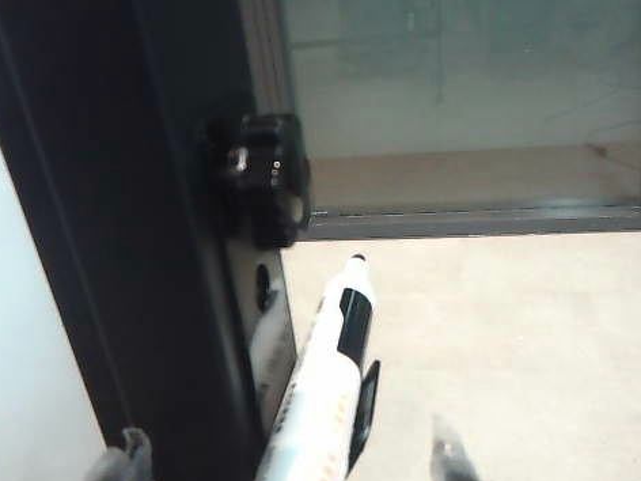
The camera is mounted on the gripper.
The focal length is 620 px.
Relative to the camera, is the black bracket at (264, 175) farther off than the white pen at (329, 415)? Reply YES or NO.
NO.

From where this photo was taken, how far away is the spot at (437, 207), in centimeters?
I'd say 186.4 cm.

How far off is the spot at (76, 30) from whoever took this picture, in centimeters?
Somewhere near 7.5 cm.

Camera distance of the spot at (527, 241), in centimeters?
It's roughly 181.0 cm from the lens.

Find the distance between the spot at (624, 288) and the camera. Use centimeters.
About 155.6 cm from the camera.

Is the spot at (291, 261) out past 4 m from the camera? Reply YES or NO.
NO.

